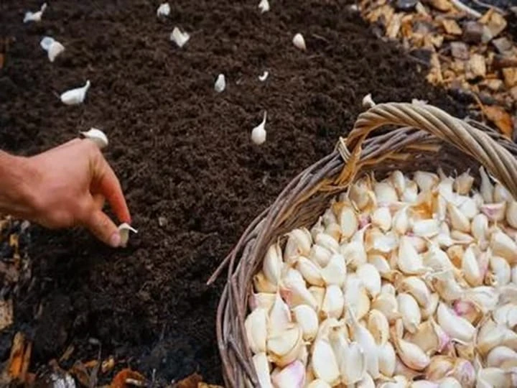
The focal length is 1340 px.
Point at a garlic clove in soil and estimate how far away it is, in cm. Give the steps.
Location: (259, 131)
Edges: (255, 144), (266, 111)
Span in pixels = √((266 − 255)² + (144 − 111)²) = 35 px
Real span ≈ 3.7 cm
Depth = focal length × real span / span in pixels = 1340 × 3.7 / 35 = 141.7 cm
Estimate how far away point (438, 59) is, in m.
1.620
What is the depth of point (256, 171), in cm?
142.1
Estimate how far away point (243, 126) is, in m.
1.462
